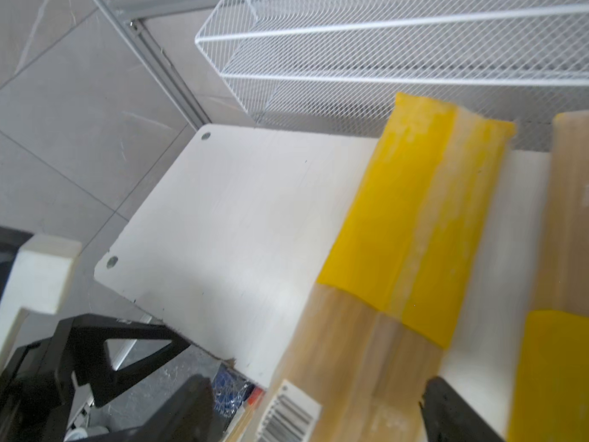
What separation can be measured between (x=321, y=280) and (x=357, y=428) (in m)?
0.067

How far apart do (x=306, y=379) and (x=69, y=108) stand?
0.661 m

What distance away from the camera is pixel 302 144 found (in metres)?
0.278

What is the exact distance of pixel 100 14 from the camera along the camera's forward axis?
57.5 cm

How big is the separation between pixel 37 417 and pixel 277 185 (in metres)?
0.204

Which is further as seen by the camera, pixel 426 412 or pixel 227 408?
pixel 227 408

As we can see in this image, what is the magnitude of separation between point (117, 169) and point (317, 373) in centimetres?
67.4

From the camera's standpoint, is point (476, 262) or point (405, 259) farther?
point (476, 262)

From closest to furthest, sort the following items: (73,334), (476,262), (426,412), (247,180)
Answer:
(426,412), (476,262), (73,334), (247,180)

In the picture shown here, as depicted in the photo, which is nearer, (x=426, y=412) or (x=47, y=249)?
(x=426, y=412)

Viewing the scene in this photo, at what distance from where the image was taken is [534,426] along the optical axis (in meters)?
0.102

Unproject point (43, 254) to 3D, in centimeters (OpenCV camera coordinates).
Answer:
(-11.5, 1.4, 14.2)

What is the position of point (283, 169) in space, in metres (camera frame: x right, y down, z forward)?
(-0.010, -0.045, 0.269)

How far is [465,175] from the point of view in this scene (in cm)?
15.6

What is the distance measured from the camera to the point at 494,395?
12.9cm

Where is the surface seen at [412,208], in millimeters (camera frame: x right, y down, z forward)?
(66, -7, 156)

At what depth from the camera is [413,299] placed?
13.1 cm

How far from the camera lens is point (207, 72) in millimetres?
615

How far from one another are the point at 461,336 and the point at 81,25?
2.419ft

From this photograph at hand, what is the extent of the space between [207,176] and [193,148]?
5.9 cm

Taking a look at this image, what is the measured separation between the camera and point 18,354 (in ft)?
0.624

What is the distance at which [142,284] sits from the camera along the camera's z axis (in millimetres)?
260

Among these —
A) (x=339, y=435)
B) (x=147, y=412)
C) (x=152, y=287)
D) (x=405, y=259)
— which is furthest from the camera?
(x=147, y=412)
